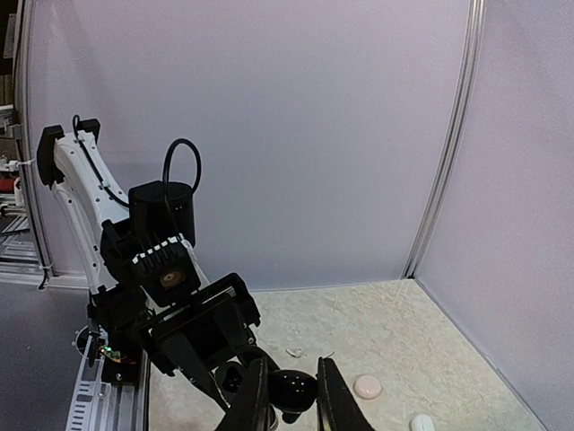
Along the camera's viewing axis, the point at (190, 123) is 56.6 cm out.
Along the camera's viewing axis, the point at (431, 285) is 80.8 cm out.
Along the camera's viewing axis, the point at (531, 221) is 50.6 cm out.
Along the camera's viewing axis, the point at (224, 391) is 16.5 cm out.
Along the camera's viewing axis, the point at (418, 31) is 58.4 cm out.
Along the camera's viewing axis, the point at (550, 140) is 45.3 cm out.
